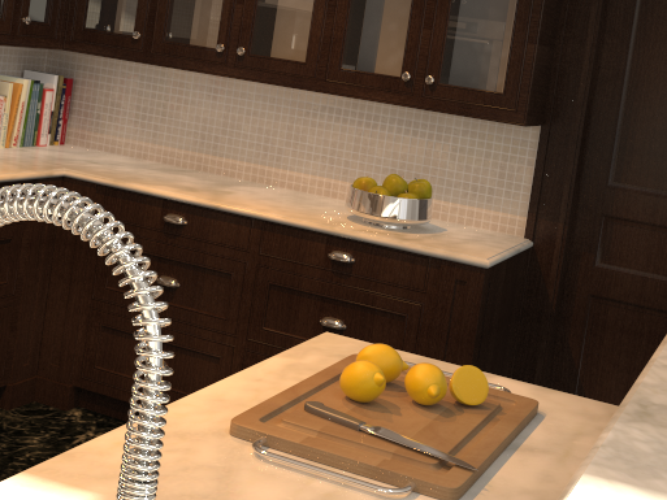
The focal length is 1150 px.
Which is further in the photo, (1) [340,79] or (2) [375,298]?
(1) [340,79]

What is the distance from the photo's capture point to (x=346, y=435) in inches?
74.4

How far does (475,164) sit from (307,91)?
757 millimetres

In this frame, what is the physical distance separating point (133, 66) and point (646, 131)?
7.15 ft

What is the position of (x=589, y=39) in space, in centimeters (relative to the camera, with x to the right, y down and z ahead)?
(94, -77, 416)

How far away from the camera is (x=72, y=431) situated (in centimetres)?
430

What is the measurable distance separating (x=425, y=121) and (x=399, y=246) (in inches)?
29.8

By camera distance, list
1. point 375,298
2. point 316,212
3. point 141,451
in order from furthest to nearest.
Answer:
point 316,212
point 375,298
point 141,451

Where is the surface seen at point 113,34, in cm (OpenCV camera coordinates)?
(-90, -88, 461)

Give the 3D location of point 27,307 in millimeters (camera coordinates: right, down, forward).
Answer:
(-1150, 211, 4386)

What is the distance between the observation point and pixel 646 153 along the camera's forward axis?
13.9 ft

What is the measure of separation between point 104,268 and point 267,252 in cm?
69

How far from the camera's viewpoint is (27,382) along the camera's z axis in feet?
14.7

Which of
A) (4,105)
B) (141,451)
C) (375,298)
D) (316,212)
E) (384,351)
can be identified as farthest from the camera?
(4,105)

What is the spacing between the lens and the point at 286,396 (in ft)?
6.67

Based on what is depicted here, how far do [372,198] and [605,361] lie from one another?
112cm

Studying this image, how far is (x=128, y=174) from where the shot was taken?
4470 mm

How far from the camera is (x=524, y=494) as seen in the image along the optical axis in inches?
71.6

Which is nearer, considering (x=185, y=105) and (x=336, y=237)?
(x=336, y=237)

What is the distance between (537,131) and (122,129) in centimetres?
183

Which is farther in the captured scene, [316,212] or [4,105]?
[4,105]

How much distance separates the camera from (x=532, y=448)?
79.8 inches

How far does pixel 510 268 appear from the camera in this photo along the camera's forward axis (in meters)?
4.15
